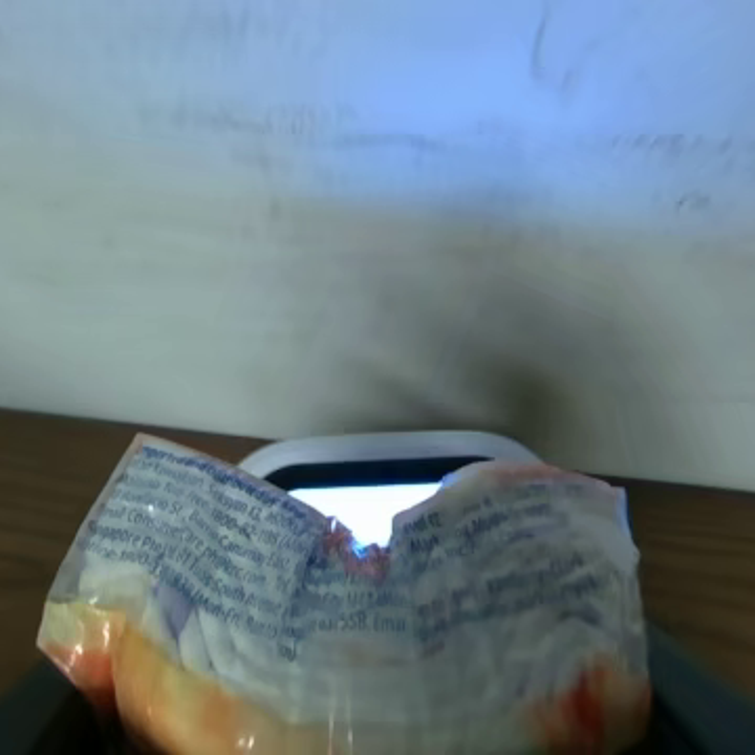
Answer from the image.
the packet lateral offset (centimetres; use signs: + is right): -0.7
